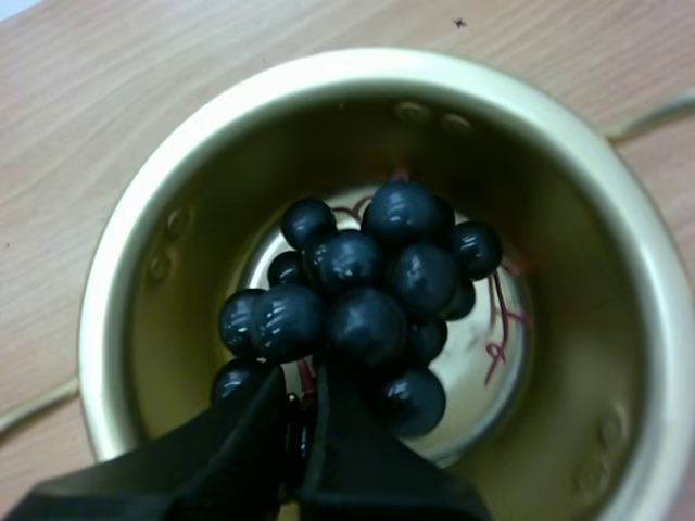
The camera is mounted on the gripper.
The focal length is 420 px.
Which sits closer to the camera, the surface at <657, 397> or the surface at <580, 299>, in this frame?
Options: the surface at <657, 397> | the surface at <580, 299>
the surface at <657, 397>
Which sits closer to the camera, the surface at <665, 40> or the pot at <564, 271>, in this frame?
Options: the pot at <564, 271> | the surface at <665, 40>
the pot at <564, 271>
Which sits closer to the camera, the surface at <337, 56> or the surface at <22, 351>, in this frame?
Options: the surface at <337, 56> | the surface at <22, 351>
the surface at <337, 56>
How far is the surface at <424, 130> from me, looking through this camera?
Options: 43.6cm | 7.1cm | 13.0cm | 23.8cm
13.0cm
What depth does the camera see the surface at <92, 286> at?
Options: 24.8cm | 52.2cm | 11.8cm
11.8cm
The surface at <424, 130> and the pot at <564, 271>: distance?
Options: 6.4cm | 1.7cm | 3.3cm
6.4cm
